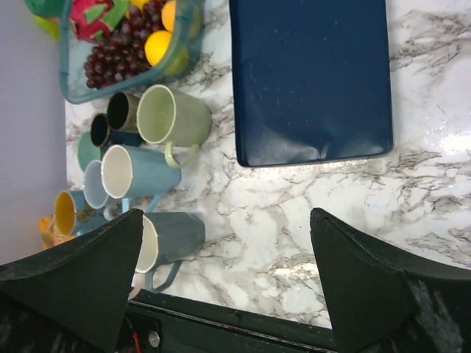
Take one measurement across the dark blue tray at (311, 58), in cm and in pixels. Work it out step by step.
Physical size ≈ 21.6 cm
Edges: (234, 83), (389, 76)
Apparent size = √((389 − 234)² + (83 − 76)²) = 155 px
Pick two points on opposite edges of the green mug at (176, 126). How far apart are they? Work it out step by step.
Physical size ≈ 11.6 cm
Edges: (139, 102), (201, 143)
Apparent size = √((201 − 139)² + (143 − 102)²) = 74 px
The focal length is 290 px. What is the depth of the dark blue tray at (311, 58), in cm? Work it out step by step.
Depth = focal length × physical size ÷ apparent size = 290 × 21.6 ÷ 155 = 40.4 cm
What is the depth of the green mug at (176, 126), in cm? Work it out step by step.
Depth = focal length × physical size ÷ apparent size = 290 × 11.6 ÷ 74 = 45.5 cm
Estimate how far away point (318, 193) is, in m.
0.376
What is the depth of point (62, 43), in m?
0.612
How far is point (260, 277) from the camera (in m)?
0.422
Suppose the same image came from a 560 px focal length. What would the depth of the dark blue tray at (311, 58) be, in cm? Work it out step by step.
Depth = focal length × physical size ÷ apparent size = 560 × 21.6 ÷ 155 = 78.0 cm
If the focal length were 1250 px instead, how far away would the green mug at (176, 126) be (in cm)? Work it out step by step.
Depth = focal length × physical size ÷ apparent size = 1250 × 11.6 ÷ 74 = 195.9 cm
